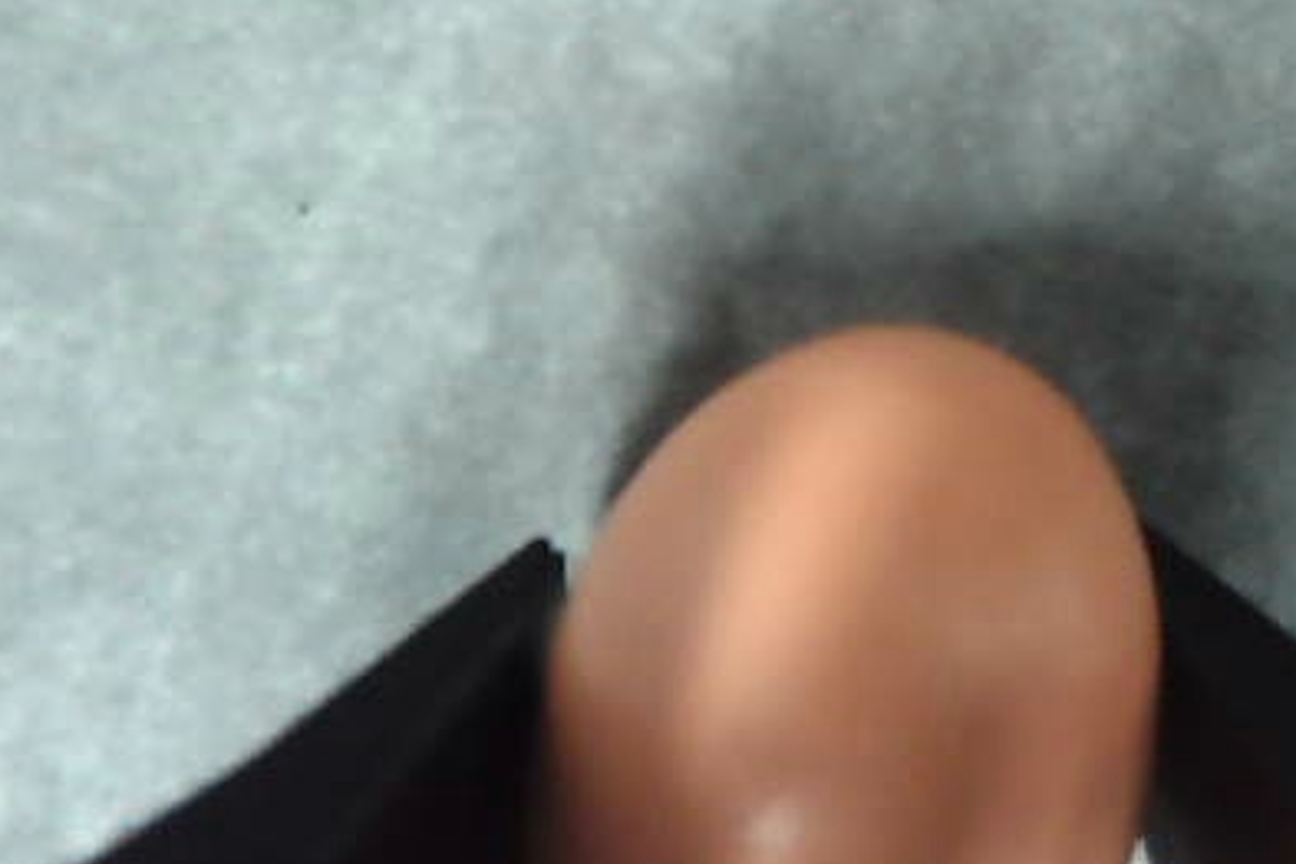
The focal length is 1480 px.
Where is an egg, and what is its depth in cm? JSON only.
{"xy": [852, 723], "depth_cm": 8.4}
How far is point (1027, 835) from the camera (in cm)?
8.5
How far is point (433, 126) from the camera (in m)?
0.131
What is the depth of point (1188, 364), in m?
0.123
